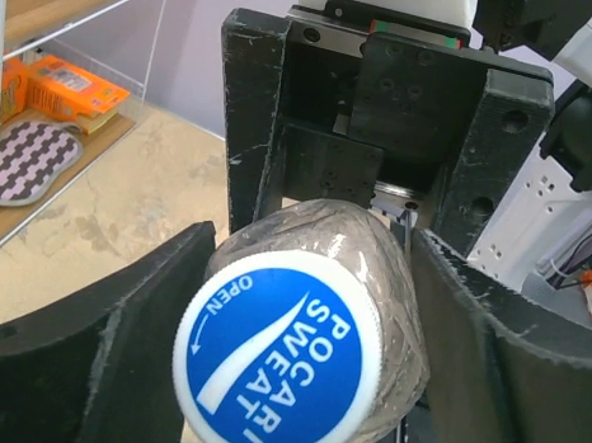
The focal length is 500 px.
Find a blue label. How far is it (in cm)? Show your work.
Position in the image: (275, 340)
Endpoints: (188, 361), (361, 361)
Size in pixels = 361 − 188 = 173 px
Physical size ≈ 2.4 cm
Depth = focal length × physical size ÷ size in pixels = 500 × 2.4 ÷ 173 = 6.9 cm
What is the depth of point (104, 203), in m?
0.638
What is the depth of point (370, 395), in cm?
6.7
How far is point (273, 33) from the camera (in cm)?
15.2
